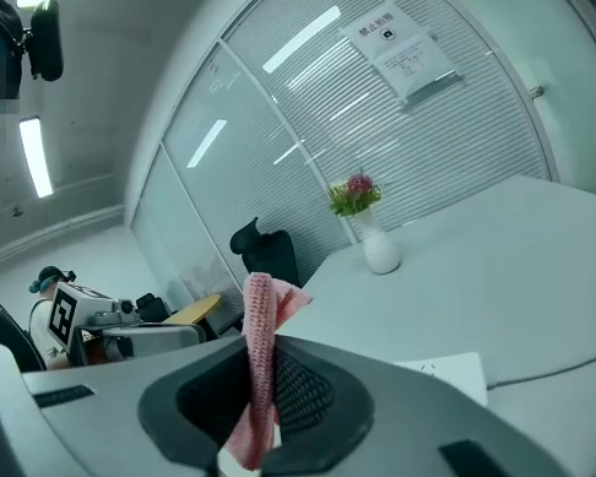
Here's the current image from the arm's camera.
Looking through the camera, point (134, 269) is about 2.56 m away.
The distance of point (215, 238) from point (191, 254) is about 0.53 m.
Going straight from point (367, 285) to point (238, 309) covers 1.57 m.
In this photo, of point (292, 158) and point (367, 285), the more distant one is point (292, 158).
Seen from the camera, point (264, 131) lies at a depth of 1.06 m.
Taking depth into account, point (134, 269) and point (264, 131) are 3.40 m apart.
